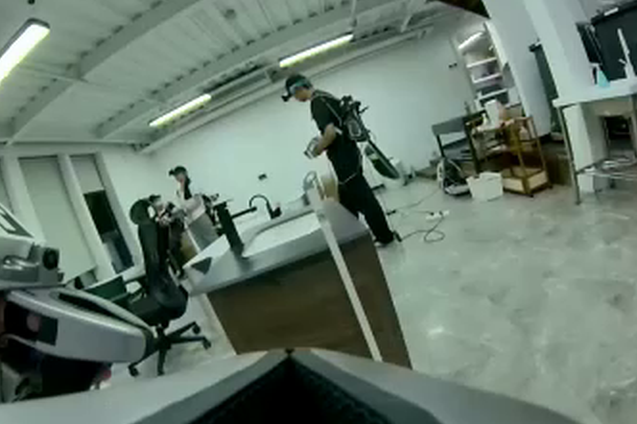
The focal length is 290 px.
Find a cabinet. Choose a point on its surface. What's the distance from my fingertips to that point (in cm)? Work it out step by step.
Where the fingertips would meet: at (278, 342), depth ≈ 10.7 cm
Cabinet: at (296, 288), depth ≈ 73.3 cm
Forward = object depth − fingertip depth = 73.3 − 10.7 = 62.6 cm
Right of the fingertips ≈ 0.7 cm
Down from the fingertips ≈ 16.0 cm
Straight-line distance = √(forward² + right² + down²) = √(62.6² + 0.7² + 16.0²) = 64.6 cm
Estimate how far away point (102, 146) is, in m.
4.308
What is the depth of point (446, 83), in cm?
422.1
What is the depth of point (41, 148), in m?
3.175
